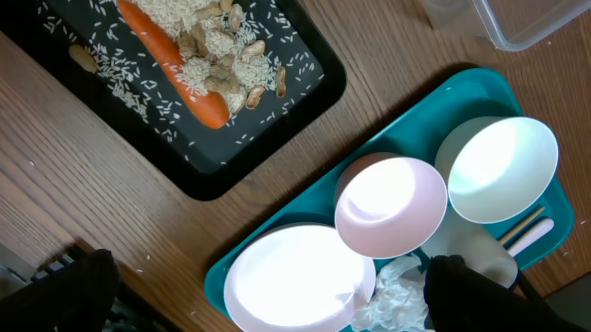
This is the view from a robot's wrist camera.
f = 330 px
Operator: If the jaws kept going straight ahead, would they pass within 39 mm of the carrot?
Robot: Nope.
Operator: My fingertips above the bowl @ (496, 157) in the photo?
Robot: Nope.
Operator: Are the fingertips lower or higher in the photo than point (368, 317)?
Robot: Higher.
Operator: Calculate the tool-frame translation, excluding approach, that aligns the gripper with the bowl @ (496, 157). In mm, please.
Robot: right 258, down 95
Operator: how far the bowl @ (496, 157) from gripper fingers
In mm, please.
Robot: 377
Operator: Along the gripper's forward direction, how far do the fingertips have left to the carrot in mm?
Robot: 209
